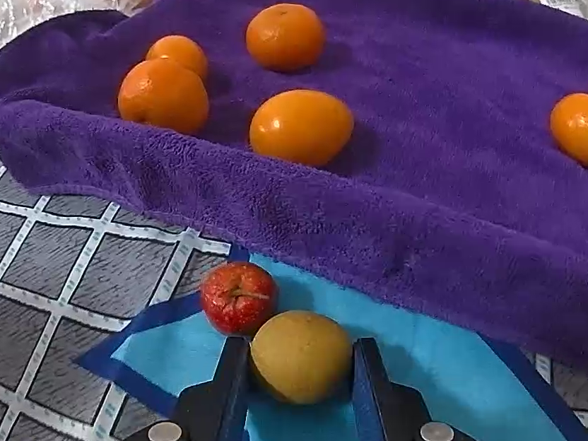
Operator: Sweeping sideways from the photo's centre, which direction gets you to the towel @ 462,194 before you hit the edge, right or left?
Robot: right
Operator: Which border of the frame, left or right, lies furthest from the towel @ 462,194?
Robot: left
